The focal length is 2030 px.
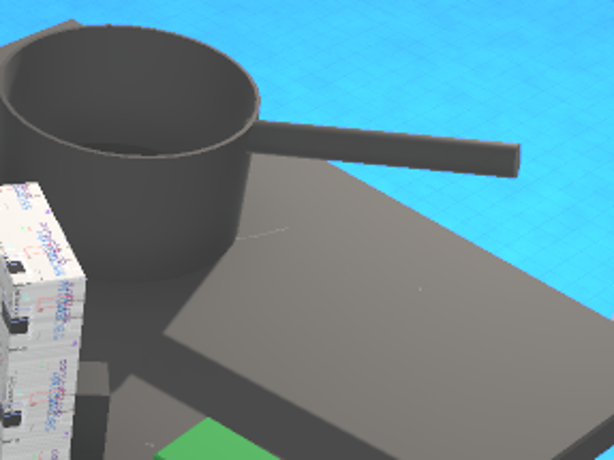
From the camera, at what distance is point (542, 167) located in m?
2.895

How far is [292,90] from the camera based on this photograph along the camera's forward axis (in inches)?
117.42

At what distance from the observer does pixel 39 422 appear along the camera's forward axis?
1025 millimetres

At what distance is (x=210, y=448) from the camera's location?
3.634 ft

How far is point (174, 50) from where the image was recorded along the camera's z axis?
1.372m

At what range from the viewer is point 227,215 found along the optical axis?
130.4cm

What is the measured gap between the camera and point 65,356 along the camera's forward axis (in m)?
1.006

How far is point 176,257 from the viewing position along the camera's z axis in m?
1.286

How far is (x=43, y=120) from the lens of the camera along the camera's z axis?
4.518 ft
